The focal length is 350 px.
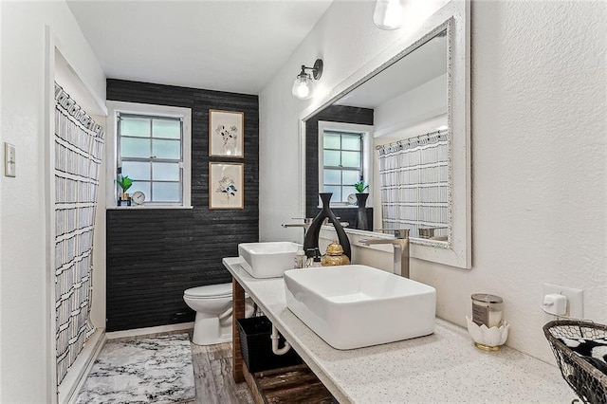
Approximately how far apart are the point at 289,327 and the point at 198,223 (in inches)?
104

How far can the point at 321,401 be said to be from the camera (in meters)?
1.88

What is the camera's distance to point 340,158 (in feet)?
6.57

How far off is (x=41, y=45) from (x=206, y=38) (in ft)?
3.51

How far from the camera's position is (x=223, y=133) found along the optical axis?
3688 mm

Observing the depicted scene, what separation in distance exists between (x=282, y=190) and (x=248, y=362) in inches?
56.3

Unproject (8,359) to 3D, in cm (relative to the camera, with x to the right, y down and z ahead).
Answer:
(-110, 59, 132)

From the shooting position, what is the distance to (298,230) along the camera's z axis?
8.79 ft

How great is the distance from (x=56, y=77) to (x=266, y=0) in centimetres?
148

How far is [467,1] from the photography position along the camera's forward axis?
113 cm

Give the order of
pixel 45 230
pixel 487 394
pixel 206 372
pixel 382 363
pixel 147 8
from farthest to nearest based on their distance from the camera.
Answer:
pixel 206 372
pixel 147 8
pixel 45 230
pixel 382 363
pixel 487 394

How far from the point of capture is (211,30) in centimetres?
239

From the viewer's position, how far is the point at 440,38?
126 cm

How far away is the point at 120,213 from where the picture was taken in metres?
3.33

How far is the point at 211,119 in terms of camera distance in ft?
12.0

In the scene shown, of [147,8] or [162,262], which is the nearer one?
[147,8]

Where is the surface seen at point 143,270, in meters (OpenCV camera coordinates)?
(-1.53, 0.66, 3.40)

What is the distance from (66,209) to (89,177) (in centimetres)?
60

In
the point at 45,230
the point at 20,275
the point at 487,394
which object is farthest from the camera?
the point at 45,230

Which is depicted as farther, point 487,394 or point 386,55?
point 386,55

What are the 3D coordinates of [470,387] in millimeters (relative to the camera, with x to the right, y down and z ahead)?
(375, 416, 795)

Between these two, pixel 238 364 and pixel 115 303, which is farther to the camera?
pixel 115 303

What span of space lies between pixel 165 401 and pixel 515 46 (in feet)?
8.28
